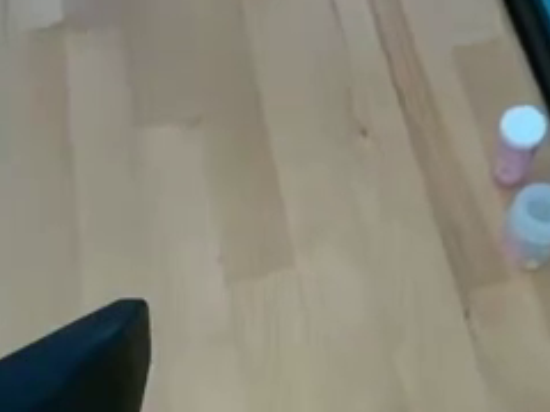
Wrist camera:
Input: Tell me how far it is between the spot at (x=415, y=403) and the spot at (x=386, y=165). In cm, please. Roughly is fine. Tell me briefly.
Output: The spot at (x=386, y=165) lies at a distance from the spot at (x=415, y=403) of about 16 centimetres.
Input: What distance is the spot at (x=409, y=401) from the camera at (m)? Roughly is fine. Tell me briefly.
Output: The range from the camera to the spot at (x=409, y=401) is 0.43 metres.
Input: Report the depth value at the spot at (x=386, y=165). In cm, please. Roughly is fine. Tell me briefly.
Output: From the viewpoint of this photo, the spot at (x=386, y=165) is 50 centimetres away.
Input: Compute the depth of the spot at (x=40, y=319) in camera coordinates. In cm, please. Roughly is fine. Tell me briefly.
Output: The depth of the spot at (x=40, y=319) is 49 centimetres.
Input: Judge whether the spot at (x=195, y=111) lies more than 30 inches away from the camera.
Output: No
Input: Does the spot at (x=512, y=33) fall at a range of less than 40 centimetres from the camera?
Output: No
